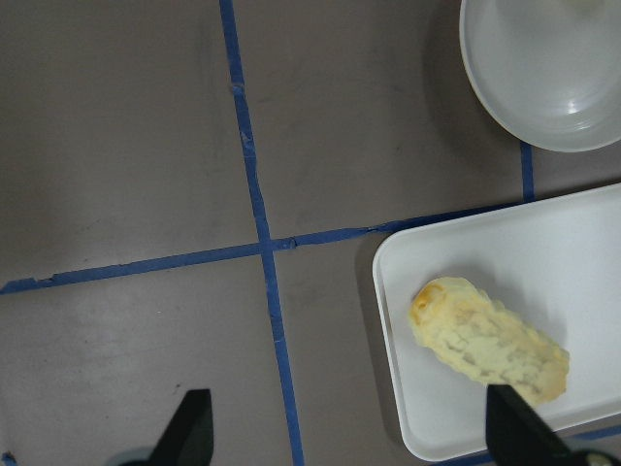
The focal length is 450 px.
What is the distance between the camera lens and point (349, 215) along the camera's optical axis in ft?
1.270

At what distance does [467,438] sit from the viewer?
0.430 meters

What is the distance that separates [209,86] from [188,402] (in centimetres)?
28.4

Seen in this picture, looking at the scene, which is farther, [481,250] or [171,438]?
[481,250]

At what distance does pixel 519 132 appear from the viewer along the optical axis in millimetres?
374

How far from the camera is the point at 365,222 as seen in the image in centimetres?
39.0

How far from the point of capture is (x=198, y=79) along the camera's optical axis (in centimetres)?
35.7

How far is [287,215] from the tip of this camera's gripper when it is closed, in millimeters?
236

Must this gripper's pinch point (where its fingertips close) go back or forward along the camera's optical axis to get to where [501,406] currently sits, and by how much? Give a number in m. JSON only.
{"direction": "back", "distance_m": 0.026}

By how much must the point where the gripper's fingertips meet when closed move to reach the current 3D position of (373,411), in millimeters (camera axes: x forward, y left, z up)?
(256, -42, -108)

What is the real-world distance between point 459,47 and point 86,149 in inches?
12.45

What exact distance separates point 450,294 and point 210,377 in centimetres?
21.9

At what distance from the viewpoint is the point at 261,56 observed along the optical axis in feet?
1.180

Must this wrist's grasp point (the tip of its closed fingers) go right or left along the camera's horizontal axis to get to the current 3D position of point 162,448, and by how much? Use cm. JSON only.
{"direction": "left", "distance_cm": 4.9}

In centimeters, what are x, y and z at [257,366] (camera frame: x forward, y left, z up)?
(39.8, 5.2, -12.1)

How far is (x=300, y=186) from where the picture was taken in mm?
379

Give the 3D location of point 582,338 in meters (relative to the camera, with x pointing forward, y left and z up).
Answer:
(0.428, -0.255, -0.104)

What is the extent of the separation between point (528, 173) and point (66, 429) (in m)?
0.464

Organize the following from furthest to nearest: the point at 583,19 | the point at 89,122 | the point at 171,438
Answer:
the point at 583,19 → the point at 89,122 → the point at 171,438

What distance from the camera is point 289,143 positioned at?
1.222ft

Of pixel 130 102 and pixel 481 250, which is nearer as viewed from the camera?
pixel 130 102

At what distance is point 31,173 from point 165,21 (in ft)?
0.523

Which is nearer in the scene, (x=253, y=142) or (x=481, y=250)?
(x=253, y=142)

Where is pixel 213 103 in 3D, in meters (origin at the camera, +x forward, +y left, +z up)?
(0.361, 0.082, 0.102)

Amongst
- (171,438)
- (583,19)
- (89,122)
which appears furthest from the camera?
(583,19)

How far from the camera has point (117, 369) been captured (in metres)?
0.384

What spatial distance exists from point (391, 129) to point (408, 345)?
0.634 ft
